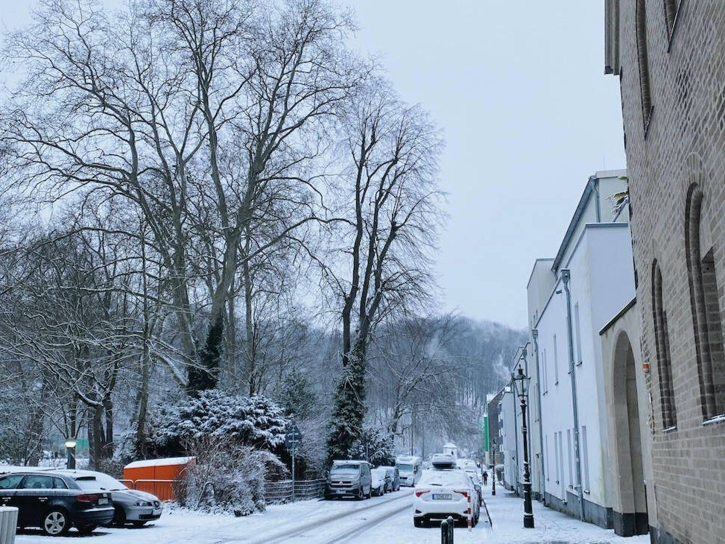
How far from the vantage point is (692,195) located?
7.04 metres

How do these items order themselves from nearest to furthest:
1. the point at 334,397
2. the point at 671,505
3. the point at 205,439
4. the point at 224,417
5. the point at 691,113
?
1. the point at 691,113
2. the point at 671,505
3. the point at 205,439
4. the point at 224,417
5. the point at 334,397

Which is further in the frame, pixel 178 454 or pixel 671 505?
pixel 178 454

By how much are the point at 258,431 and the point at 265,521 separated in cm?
703

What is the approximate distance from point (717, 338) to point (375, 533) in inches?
488

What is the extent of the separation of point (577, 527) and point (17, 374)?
1490 cm

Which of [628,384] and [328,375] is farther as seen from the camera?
[328,375]

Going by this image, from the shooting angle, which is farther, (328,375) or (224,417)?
(328,375)

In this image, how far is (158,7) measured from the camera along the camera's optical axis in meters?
28.1

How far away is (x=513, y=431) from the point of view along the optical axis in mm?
46849

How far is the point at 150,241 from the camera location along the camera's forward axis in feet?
86.9

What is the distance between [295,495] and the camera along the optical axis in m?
30.1

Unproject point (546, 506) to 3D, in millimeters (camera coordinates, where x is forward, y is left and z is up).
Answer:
(28598, -7211, -9184)

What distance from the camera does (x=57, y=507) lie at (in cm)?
1564

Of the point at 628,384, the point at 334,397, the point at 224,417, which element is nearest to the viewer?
the point at 628,384

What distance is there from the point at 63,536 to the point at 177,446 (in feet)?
37.2

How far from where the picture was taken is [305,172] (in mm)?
31827

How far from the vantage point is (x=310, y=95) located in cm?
3070

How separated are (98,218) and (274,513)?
1239 centimetres

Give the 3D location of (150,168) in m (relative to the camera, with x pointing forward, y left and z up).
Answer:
(27.46, 8.00, 3.91)

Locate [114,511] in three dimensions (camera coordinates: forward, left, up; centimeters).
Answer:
(1676, 570, -550)

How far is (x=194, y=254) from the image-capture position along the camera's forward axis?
28.1m

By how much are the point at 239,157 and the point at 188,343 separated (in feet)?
27.2
